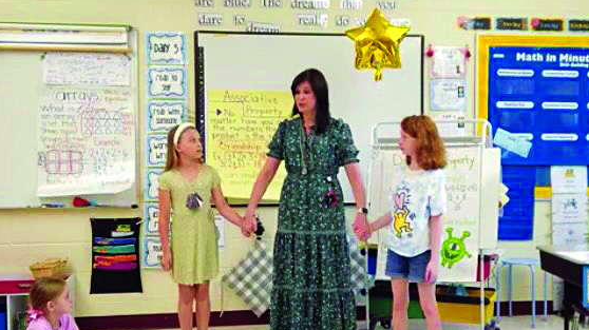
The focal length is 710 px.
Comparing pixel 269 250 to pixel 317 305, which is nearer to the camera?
pixel 317 305

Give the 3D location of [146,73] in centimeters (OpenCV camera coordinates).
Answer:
(-96, -60, 465)

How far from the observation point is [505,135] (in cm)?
488

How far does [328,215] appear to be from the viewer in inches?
142

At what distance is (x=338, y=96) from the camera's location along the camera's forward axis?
478 cm

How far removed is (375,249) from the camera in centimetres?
431

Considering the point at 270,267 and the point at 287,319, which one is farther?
the point at 270,267

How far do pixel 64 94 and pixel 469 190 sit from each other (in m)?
2.58

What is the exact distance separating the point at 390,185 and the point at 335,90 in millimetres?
1046

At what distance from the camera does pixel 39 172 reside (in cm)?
456

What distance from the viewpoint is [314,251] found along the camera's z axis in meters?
3.61

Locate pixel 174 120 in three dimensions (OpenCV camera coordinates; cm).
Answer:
(-78, -29, 467)

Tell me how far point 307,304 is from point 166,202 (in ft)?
2.95

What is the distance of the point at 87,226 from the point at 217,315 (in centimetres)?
105

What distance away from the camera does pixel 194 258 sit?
3679mm

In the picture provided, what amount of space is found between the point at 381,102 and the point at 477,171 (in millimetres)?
1054

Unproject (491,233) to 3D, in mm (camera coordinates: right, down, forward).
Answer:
(1089, 379, 3900)

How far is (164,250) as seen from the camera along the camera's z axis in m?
3.68

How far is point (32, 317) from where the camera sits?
305 cm

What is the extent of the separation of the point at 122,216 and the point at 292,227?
1.50 meters
